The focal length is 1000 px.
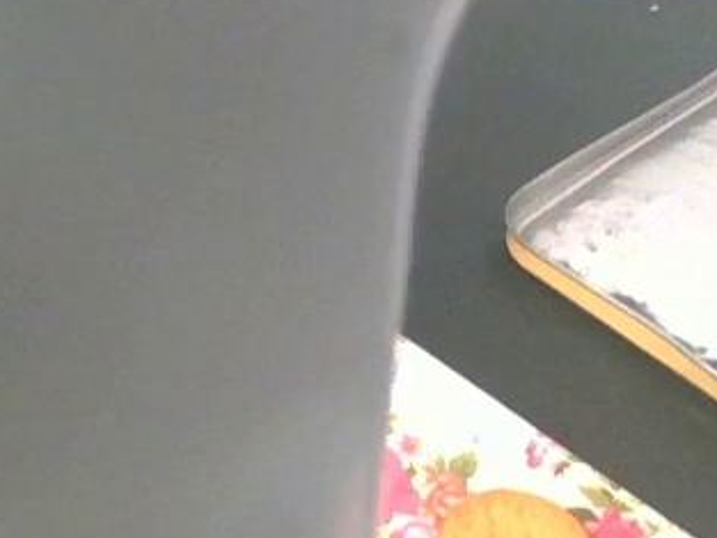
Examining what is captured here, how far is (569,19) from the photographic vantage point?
1.543 ft

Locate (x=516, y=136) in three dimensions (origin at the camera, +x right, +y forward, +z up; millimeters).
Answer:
(59, 406, 51)

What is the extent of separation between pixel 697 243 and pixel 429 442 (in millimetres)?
131

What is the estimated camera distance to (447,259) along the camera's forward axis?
35.2 cm

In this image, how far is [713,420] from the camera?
0.31 metres

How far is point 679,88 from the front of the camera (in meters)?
0.44

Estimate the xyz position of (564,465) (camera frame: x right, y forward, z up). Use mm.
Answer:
(54, 279, -53)

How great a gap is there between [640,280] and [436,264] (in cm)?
6.6

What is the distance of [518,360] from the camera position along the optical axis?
32.3 centimetres

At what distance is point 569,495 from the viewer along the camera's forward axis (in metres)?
0.28

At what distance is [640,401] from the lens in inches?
12.41

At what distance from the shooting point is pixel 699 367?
0.32 m

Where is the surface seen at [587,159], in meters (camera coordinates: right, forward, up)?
(0.081, 0.384, 0.040)

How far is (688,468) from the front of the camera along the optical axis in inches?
11.78
